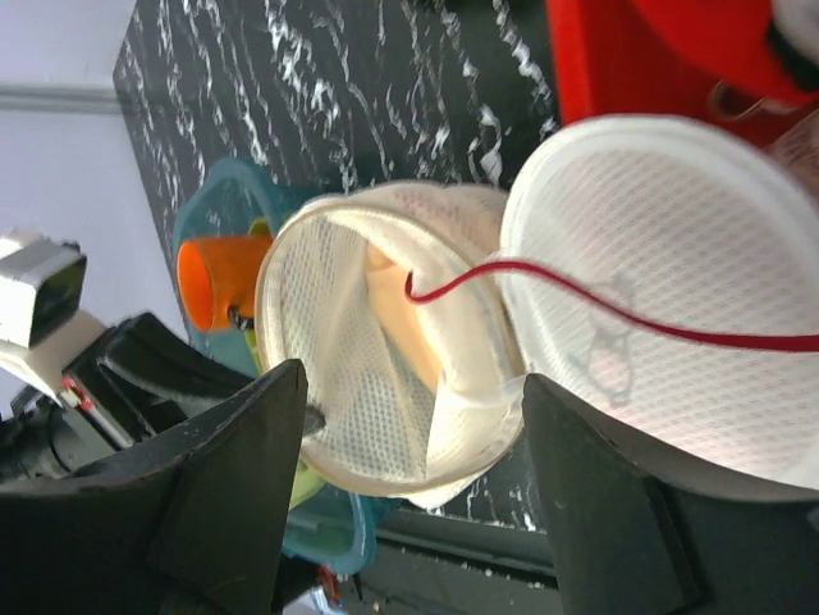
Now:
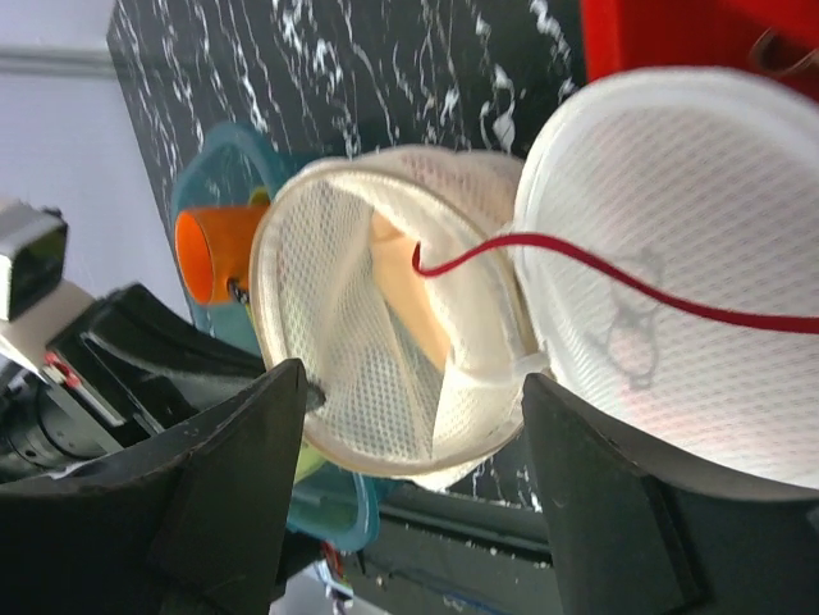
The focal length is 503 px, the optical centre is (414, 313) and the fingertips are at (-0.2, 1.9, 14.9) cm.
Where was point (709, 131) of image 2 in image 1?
[668, 171]
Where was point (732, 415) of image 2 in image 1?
[701, 429]
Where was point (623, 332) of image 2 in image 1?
[602, 353]
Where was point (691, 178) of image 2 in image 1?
[654, 213]
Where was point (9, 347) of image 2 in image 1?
[29, 372]
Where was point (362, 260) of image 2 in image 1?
[358, 289]
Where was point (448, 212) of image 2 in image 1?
[438, 243]
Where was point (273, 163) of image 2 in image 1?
[272, 195]
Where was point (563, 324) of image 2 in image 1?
[548, 346]
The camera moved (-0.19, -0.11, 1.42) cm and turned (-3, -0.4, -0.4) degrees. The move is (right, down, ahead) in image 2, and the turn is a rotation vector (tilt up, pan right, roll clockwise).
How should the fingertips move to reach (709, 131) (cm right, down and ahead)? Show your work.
Match in image 1: (668, 171)
Lens distortion: small
With the camera's turn undone = (668, 171) rotated by (3, 0.4, 0.4) degrees = (678, 143)
Parallax in x = 678 − 709 = -31 px
Pixels from centre = 678 − 414 = 264 px
Depth = (focal length × move right − pixels from centre × move ahead) / parallax = (503 × (-0.19) − 264 × 1.42) / (-31) = (-95.57 − 374.88) / (-31) = -470.45 / (-31) = 15.2 cm
Right of the camera = (x − centre x) × depth / focal length = (709 − 414) × 15.2 / 503 = 8.9 cm
Down from the camera = (y − centre y) × depth / focal length = (131 − 313) × 15.2 / 503 = -5.5 cm
Offset = (right, down, depth) − fingertips = (8.9, -5.5, 15.2) − (-0.2, 1.9, 14.9) = (9.1, -7.4, 0.3) cm
If I closed now, would that point be between the fingertips? no
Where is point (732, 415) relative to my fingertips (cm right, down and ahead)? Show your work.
Match in image 1: (701, 429)
Lens distortion: small
With the camera's turn undone = (701, 429) rotated by (3, 0.4, 0.4) degrees = (702, 404)
Parallax in x = 702 − 732 = -30 px
Pixels from centre = 702 − 414 = 288 px
Depth = (focal length × move right − pixels from centre × move ahead) / parallax = (503 × (-0.19) − 288 × 1.42) / (-30) = (-95.57 − 408.96) / (-30) = -504.53 / (-30) = 16.8 cm
Right of the camera ≈ 10.8 cm
Down from the camera ≈ 3.5 cm
Offset = (right, down, depth) − fingertips = (10.8, 3.5, 16.8) − (-0.2, 1.9, 14.9) = (11.0, 1.6, 1.9) cm
If I closed now, would that point be between the fingertips? no
